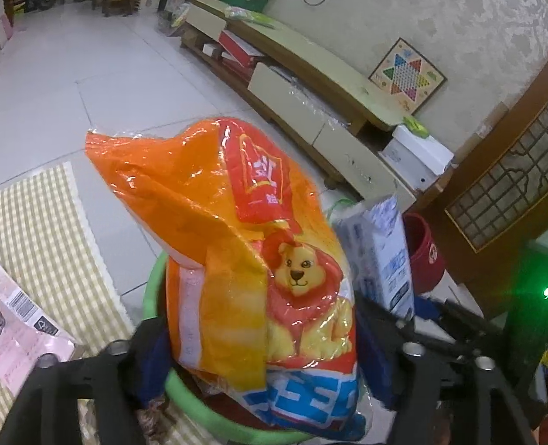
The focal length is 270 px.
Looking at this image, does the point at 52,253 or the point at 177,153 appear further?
the point at 52,253

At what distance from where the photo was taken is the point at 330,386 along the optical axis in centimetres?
7.3

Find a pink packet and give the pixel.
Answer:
(5, 318)

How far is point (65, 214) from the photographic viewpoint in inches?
8.71

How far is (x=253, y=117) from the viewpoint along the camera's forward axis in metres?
1.263

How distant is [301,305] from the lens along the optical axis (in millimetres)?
80

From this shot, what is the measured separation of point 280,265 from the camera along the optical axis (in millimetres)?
81

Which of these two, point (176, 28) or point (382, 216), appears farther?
point (176, 28)

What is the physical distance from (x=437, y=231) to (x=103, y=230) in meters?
1.388

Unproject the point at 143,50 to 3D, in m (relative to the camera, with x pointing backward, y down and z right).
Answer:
(-1.369, -1.162, -0.867)

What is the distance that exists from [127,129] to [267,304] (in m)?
1.115

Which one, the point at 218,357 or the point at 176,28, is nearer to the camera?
the point at 218,357

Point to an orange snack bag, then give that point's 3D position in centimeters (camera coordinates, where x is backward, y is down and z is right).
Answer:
(223, 231), at (-7.4, 0.3, -1.4)

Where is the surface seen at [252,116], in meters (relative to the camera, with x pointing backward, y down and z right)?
(-1.266, -0.529, -0.105)

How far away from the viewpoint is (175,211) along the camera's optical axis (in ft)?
0.237

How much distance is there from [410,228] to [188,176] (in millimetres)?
990

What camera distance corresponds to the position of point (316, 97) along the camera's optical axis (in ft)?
3.442

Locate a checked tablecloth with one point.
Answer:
(27, 214)

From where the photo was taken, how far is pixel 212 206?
0.252 ft

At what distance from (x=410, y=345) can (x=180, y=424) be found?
0.641ft
